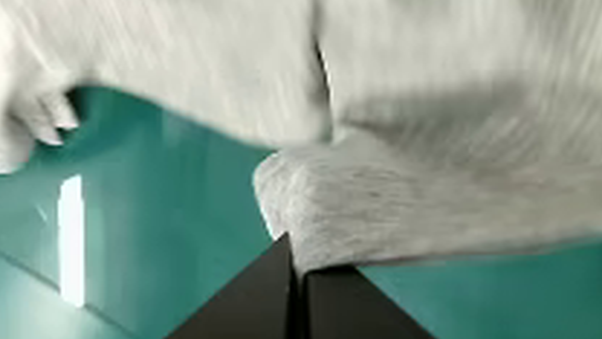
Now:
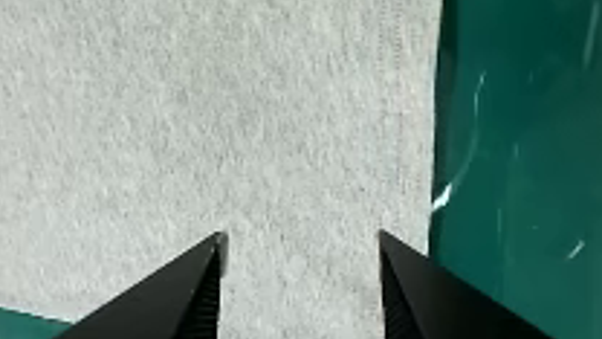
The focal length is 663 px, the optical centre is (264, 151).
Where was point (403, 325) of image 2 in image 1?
on the gripper
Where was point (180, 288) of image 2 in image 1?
on the gripper
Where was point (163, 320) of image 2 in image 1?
on the gripper
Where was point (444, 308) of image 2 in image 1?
on the gripper
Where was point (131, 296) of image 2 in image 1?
on the gripper
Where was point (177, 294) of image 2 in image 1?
on the gripper
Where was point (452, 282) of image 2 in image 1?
on the gripper
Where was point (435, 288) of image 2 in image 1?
on the gripper
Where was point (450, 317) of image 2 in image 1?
on the gripper
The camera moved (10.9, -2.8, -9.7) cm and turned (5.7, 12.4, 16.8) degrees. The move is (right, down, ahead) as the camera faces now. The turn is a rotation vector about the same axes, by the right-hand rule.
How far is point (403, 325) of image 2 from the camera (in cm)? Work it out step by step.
Same point in image 1: it moves with the camera, so can't triangulate
Depth by eye: about 14.3 cm
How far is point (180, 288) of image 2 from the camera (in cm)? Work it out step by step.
Same point in image 1: it moves with the camera, so can't triangulate
Depth by eye: about 13.2 cm
